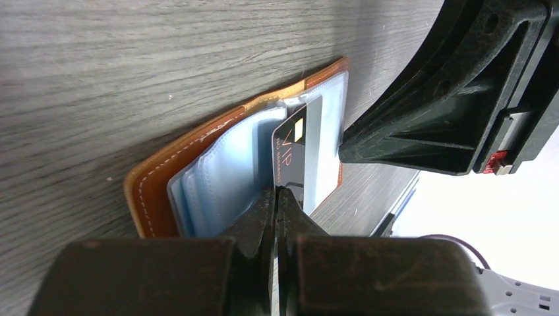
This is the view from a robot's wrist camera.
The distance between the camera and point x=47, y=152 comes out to 7.3 cm.
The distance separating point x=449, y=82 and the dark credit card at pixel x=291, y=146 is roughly 8.4 cm.
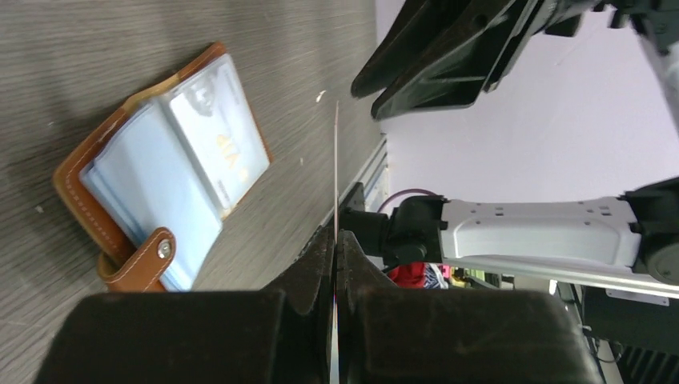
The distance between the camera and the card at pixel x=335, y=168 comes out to 43.5 cm.
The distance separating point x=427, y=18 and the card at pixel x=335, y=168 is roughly 23.9 cm.
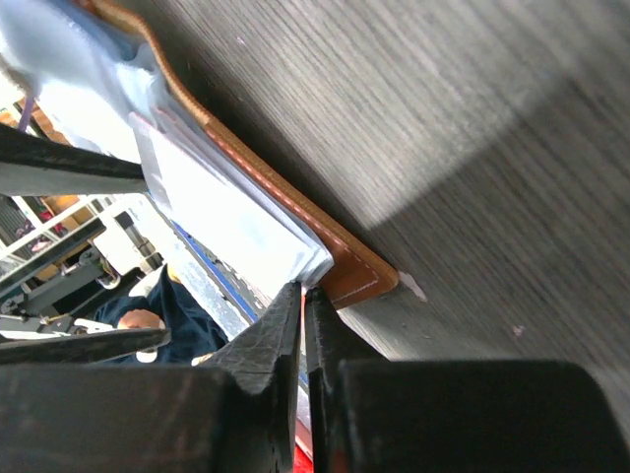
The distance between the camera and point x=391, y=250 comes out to 9.3 cm.
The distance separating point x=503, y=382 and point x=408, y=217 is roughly 4.9 cm.
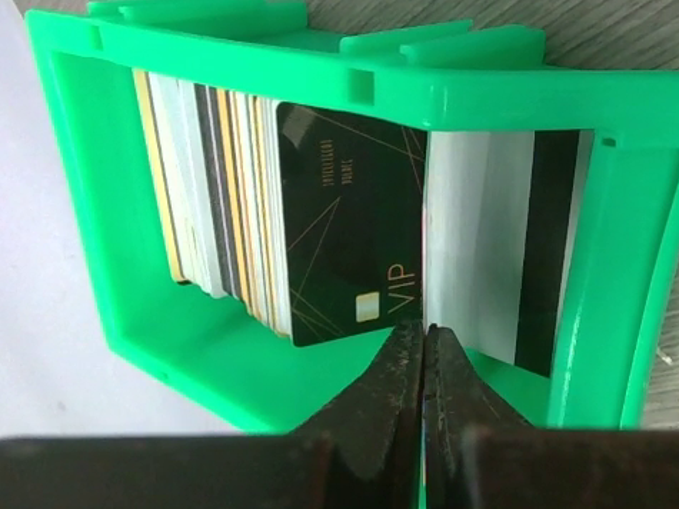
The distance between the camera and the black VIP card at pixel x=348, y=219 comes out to 18.8 cm.
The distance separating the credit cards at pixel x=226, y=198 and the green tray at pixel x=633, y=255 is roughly 12.0 cm.
